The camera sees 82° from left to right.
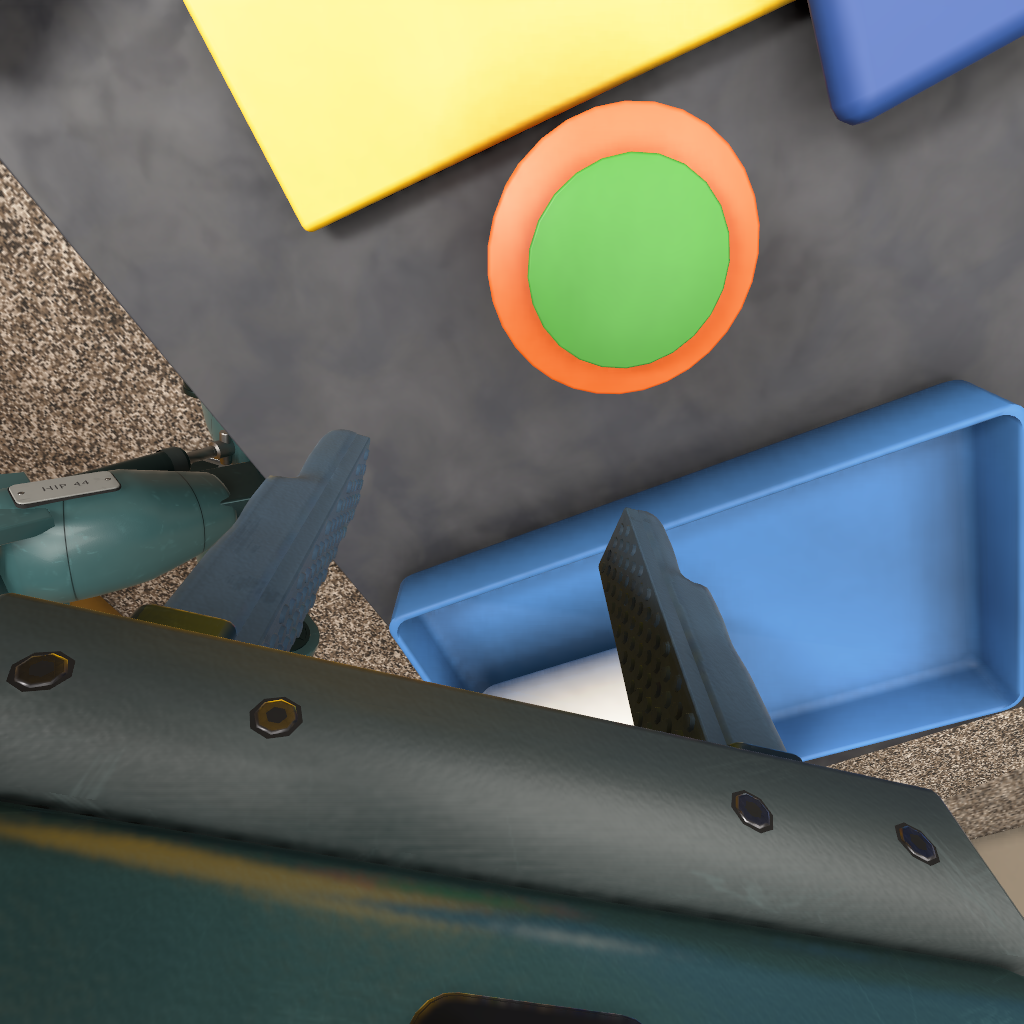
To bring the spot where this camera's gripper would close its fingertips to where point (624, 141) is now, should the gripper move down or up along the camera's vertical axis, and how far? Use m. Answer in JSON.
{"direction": "up", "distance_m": 0.116}

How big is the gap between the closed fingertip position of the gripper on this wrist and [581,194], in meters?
0.108

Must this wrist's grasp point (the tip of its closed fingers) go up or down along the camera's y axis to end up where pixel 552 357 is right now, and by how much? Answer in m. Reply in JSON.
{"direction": "up", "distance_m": 0.057}

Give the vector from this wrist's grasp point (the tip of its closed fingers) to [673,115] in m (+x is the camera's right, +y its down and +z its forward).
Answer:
(0.056, -0.123, 0.033)

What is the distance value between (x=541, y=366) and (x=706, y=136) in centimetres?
9.0

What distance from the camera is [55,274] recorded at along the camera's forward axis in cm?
98.1

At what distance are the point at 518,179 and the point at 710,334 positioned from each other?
3.44 inches

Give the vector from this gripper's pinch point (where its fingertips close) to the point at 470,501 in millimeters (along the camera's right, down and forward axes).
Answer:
(-19, -4, 195)

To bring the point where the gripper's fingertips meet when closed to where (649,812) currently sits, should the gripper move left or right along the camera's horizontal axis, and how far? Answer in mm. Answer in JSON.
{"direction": "right", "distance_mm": 19}

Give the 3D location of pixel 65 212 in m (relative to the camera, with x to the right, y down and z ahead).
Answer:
(-0.206, -0.138, 0.271)

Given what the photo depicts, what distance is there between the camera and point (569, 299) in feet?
0.660

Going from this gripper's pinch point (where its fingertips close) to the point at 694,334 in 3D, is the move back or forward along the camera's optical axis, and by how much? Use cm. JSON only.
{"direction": "forward", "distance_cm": 5.6}

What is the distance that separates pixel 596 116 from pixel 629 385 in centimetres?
8.9

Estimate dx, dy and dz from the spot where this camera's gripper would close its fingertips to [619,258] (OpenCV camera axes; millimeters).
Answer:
(41, -82, 42)

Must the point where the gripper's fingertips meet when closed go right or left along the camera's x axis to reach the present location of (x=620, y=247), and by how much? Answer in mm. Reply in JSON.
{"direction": "right", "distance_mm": 41}

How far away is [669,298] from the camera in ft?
0.658

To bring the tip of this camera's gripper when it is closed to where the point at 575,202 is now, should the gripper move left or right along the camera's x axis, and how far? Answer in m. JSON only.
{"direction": "right", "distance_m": 0.026}

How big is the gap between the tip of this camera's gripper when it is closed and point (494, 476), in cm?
18.8

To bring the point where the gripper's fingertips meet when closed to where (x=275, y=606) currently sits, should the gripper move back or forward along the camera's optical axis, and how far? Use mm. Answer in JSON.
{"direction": "back", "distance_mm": 66}

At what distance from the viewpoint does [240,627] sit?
0.263 feet
